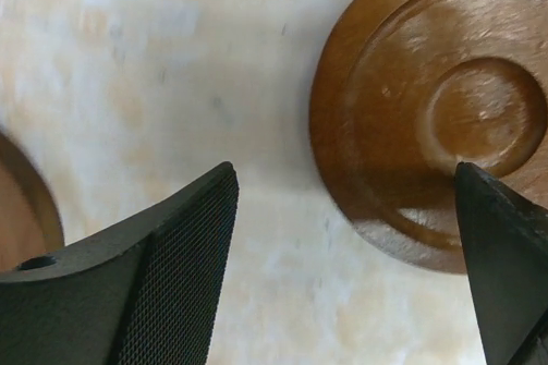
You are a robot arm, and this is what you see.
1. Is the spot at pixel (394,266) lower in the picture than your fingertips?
yes
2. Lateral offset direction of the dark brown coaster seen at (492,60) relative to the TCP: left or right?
right
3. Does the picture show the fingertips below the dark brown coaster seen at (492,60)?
yes
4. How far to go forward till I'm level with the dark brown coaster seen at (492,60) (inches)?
roughly 1.0 inches
